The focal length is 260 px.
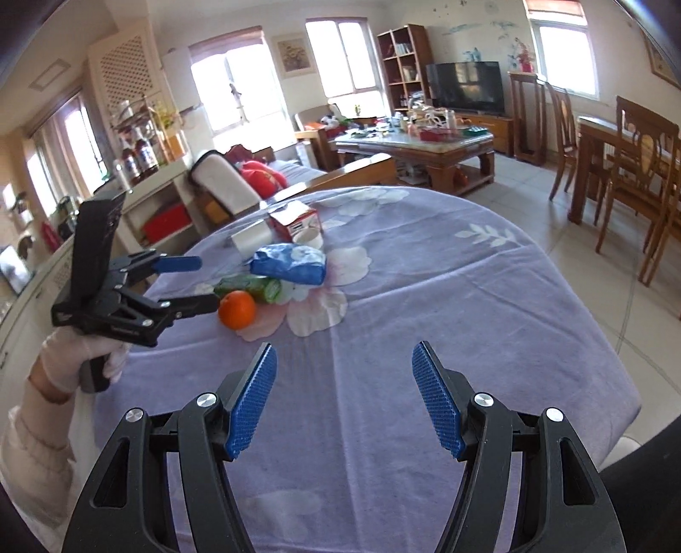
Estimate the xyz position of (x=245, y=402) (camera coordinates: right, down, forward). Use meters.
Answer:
(-0.033, 0.039, 0.079)

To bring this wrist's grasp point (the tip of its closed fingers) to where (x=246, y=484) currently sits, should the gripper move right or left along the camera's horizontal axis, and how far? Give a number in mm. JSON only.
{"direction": "left", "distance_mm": 59}

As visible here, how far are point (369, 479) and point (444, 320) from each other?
0.126 metres

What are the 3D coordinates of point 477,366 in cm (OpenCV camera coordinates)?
(9.1, 5.4, 15.3)

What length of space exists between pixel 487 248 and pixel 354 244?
0.148 meters

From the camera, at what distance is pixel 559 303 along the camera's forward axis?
16.2cm

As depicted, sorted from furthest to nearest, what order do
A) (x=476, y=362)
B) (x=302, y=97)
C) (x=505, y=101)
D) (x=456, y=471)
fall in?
1. (x=302, y=97)
2. (x=505, y=101)
3. (x=476, y=362)
4. (x=456, y=471)

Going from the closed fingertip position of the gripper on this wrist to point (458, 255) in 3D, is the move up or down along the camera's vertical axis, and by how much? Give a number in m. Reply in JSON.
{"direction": "up", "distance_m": 0.066}

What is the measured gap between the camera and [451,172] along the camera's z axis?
5.323 feet

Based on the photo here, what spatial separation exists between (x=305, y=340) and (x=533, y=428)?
17.8 centimetres

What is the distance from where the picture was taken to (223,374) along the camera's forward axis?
7.74 inches

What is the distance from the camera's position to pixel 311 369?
188mm

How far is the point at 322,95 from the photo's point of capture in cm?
300.4

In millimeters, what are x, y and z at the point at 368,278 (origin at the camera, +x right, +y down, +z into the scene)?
(25, -7, 250)

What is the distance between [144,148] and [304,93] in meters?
2.915

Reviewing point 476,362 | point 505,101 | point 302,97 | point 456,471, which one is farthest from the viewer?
point 302,97

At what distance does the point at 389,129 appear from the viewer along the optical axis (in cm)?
208.7

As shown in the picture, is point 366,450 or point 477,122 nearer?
point 366,450

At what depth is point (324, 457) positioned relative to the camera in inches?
5.16

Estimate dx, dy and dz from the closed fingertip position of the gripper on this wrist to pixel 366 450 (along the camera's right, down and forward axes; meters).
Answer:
(0.013, 0.059, 0.001)

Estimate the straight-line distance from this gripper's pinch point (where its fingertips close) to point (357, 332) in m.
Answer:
0.076

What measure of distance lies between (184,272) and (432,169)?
5.709ft

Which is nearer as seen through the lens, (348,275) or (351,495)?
(351,495)

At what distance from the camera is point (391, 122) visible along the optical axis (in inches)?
86.20

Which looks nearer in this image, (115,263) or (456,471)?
(456,471)

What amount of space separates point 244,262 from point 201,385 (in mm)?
186

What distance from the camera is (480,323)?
17.7 centimetres
